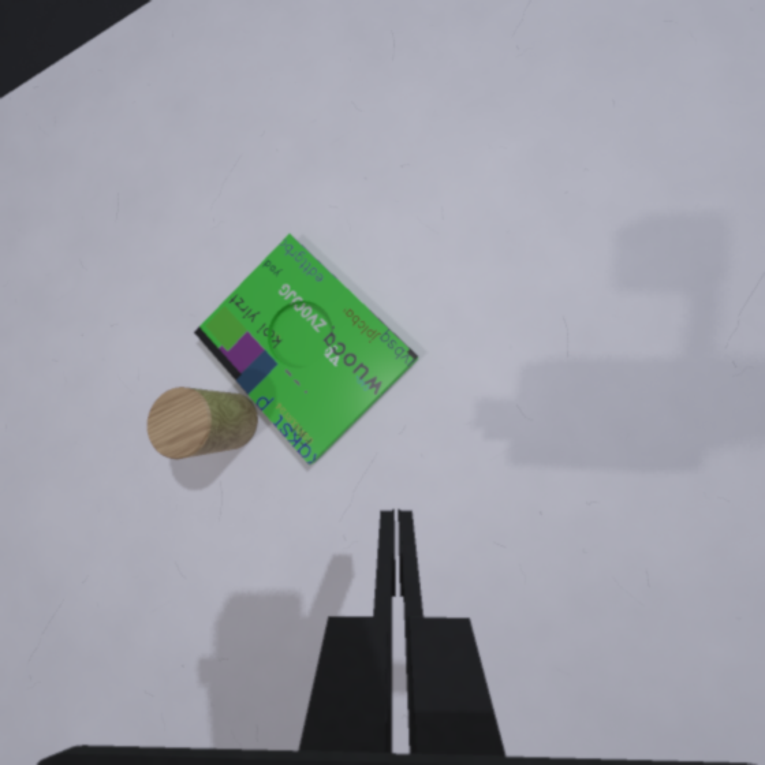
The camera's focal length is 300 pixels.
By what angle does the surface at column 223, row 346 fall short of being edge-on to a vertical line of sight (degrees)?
90 deg

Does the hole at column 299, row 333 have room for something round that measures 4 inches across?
no

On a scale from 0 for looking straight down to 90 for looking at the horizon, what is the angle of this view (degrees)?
10 deg

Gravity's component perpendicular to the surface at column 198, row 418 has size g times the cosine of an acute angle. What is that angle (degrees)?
0 deg

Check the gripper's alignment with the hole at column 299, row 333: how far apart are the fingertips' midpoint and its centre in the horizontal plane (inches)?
5 inches

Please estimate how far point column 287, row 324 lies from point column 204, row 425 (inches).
4 inches

